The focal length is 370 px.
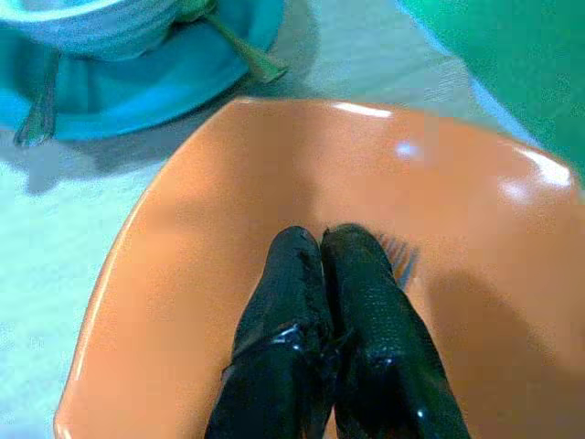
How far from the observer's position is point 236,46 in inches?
9.11

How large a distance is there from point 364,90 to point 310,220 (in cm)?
11.7

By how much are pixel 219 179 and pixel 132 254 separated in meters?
0.04

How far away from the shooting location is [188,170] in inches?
5.91

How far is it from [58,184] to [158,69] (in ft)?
0.31

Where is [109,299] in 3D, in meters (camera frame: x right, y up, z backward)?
(-0.067, -0.031, -0.138)

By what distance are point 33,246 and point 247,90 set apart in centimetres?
15.1

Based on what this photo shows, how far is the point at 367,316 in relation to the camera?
0.06 m

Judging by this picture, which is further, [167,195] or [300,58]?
[300,58]

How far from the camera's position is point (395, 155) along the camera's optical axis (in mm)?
161

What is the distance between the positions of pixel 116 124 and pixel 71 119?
0.03m

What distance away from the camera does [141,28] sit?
0.712ft

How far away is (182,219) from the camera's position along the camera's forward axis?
14.8cm

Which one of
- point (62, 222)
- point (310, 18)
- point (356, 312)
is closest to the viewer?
point (356, 312)

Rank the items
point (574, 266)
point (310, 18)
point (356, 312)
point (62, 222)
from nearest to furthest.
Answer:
1. point (356, 312)
2. point (574, 266)
3. point (62, 222)
4. point (310, 18)

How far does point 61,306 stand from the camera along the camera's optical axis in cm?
18.0

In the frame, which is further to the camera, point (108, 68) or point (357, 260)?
point (108, 68)

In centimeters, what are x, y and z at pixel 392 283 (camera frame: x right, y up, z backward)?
(1.9, -1.3, -7.0)

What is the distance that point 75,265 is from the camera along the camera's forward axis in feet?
0.62

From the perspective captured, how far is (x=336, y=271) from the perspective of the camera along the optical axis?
0.08 metres

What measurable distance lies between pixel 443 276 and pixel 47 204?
0.681 feet

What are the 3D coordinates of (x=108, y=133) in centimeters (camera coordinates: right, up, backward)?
(-9.8, 4.5, -20.1)

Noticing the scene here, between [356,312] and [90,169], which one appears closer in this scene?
[356,312]
